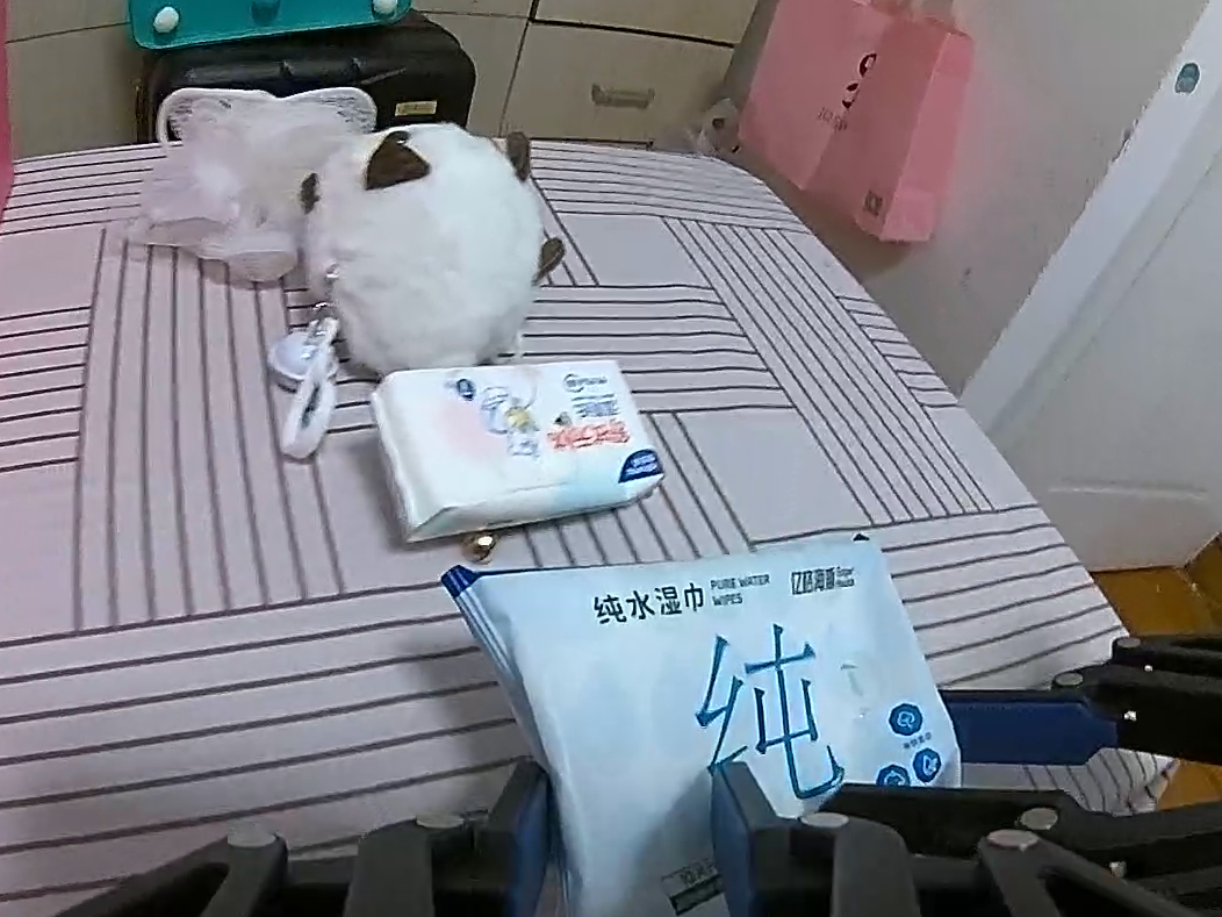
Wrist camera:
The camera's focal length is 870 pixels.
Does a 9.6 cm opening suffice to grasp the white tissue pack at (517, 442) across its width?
yes
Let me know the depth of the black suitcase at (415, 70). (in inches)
30.0 in.
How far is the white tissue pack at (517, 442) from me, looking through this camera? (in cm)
Roughly 22.9 cm from the viewpoint.
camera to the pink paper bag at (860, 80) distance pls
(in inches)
Its depth is about 33.9 in.
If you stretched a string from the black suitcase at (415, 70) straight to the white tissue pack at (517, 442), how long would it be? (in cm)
Somewhere around 74.6 cm.
